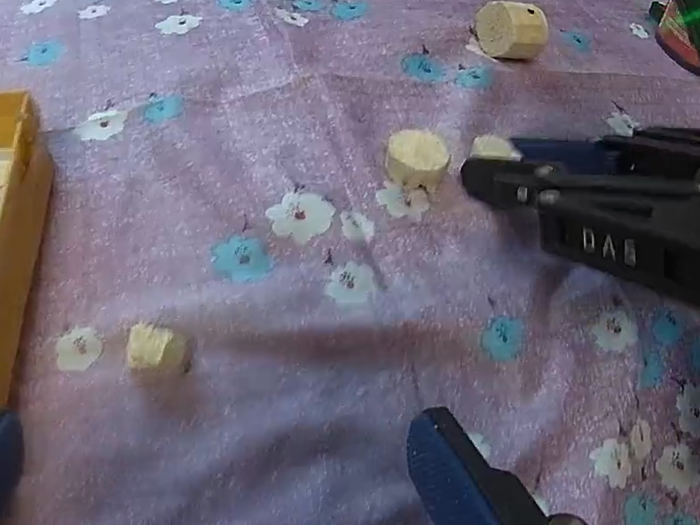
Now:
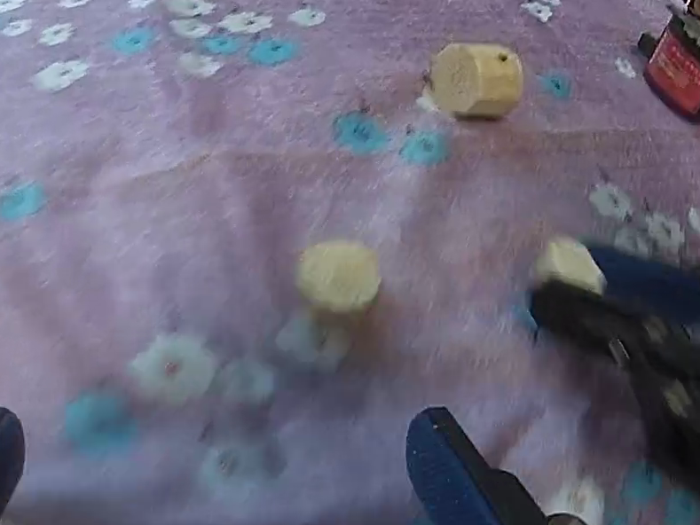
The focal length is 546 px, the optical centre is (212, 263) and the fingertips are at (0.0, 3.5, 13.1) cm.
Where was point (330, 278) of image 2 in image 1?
[412, 151]
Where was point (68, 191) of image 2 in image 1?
[200, 102]
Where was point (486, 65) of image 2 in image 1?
[518, 16]
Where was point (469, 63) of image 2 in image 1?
[504, 14]
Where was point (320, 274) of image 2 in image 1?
[405, 149]
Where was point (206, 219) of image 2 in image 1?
[314, 119]
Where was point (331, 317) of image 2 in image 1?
[413, 187]
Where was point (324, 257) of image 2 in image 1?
[406, 138]
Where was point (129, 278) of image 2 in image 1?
[259, 158]
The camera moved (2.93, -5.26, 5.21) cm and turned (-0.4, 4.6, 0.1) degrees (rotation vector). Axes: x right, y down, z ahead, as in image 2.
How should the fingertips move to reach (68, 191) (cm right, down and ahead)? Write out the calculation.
Same point in image 1: (200, 102)
Lens distortion: small
Corrected for the turn = (200, 102) rotated by (0.4, -4.6, -0.1) degrees = (156, 97)
Disparity in y = 97 - 191 = -94 px
Pixels from centre = 97 - 263 = -166 px
Depth = (focal length * move down - pixels from centre * move ahead) / disparity = (546 * (-5.26) - (-166) * 5.21) / (-94) = (-2871.96 - (-864.86)) / (-94) = -2007.1 / (-94) = 21.4 cm
Right of the camera ~ -5.8 cm
Down from the camera ~ -2.9 cm
From the fingertips = (right, down, depth) - fingertips = (-5.8, -2.9, 21.4) - (0.0, 3.5, 13.1) = (-5.8, -6.4, 8.3) cm
Would closing now pinch that exact spot? no
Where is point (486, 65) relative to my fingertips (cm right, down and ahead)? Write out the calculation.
Same point in image 1: (518, 16)
Lens distortion: too large to triangulate
Depth by eye ~ 20.3 cm
Right of the camera ~ 11.8 cm
Down from the camera ~ -8.5 cm
From the fingertips = (right, down, depth) - fingertips = (11.8, -8.5, 20.3) - (0.0, 3.5, 13.1) = (11.8, -12.0, 7.2) cm
Would closing now pinch that exact spot? no
